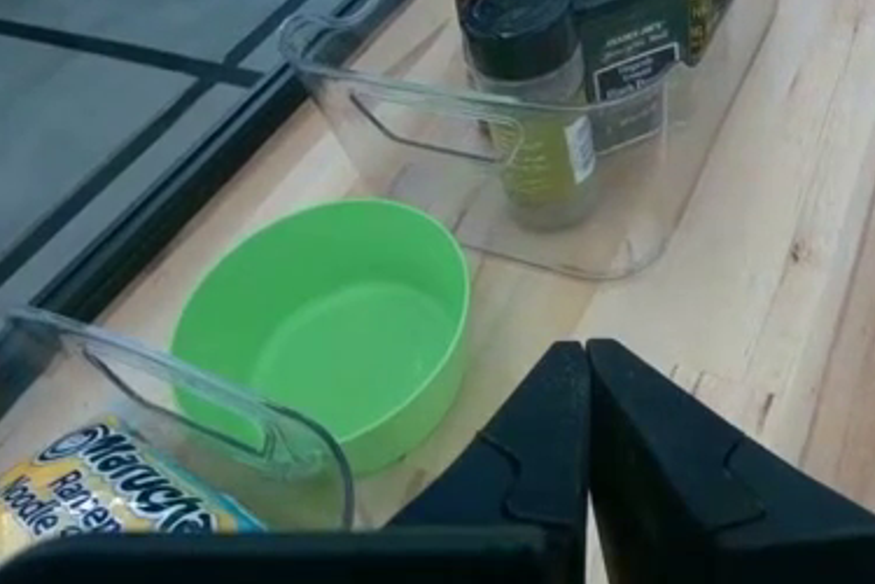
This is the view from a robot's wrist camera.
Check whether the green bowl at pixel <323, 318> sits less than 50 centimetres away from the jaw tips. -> yes
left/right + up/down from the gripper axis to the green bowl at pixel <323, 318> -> left by 10.2 centimetres, then down by 9.7 centimetres
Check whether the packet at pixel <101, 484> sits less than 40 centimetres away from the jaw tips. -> yes
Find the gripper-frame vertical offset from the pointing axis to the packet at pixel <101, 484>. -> down by 7.7 centimetres
